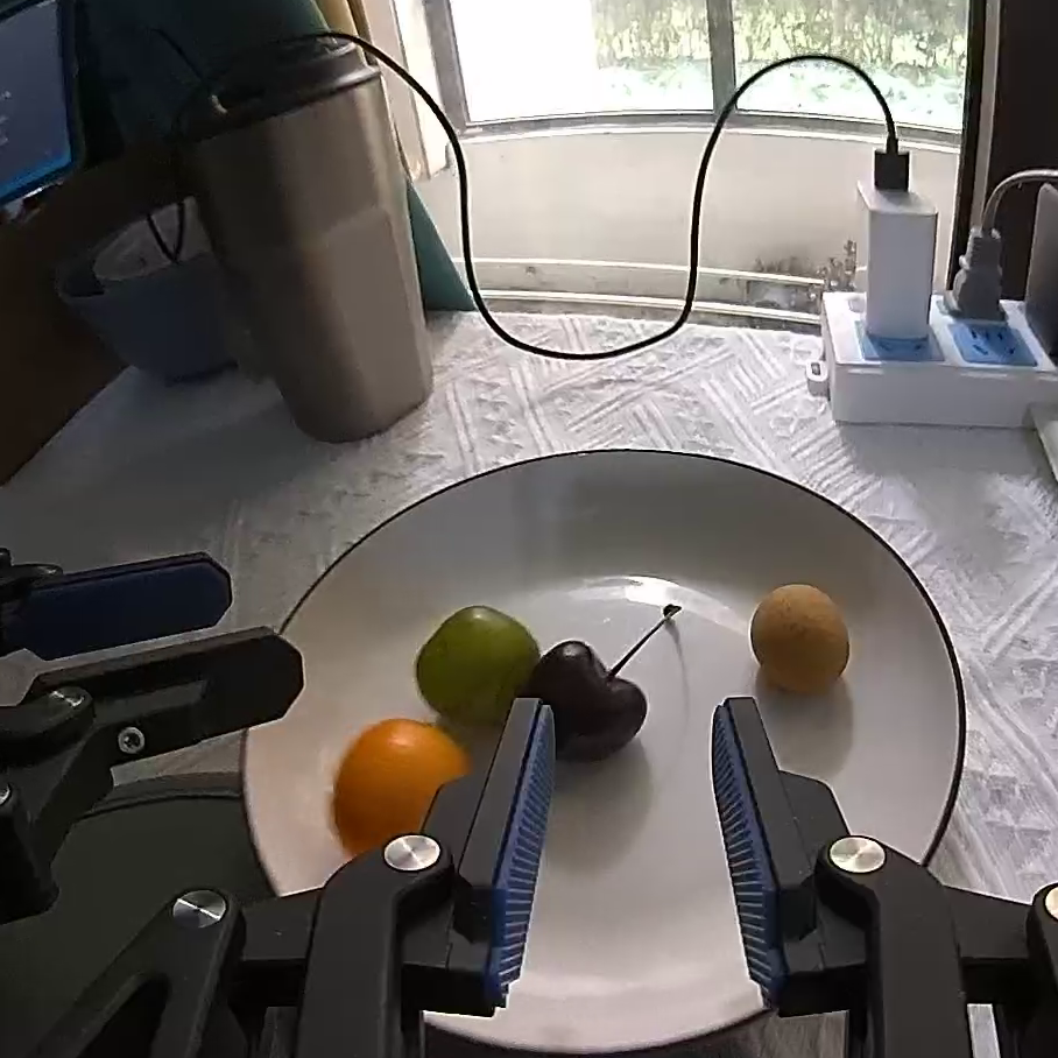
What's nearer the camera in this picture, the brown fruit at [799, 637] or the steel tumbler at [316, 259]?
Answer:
the brown fruit
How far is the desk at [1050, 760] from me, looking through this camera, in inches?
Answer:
6.4 inches
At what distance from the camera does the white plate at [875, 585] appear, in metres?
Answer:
0.185 metres
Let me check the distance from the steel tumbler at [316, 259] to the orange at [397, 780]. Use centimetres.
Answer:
19.7 centimetres
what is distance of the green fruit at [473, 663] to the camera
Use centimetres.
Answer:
17.0 centimetres
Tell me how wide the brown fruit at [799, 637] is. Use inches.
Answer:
1.0 inches
